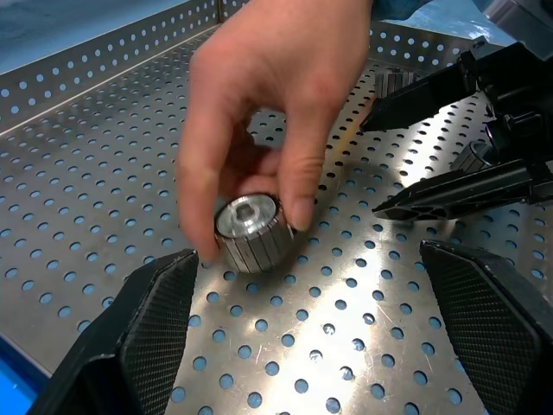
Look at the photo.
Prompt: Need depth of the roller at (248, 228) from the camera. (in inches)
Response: 6.7 in

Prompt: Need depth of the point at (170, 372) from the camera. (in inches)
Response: 3.2 in

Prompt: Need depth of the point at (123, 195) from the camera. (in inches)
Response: 10.2 in

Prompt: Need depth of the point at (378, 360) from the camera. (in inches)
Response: 7.0 in

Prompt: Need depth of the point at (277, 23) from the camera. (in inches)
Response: 5.5 in

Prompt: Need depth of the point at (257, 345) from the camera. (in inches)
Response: 7.2 in

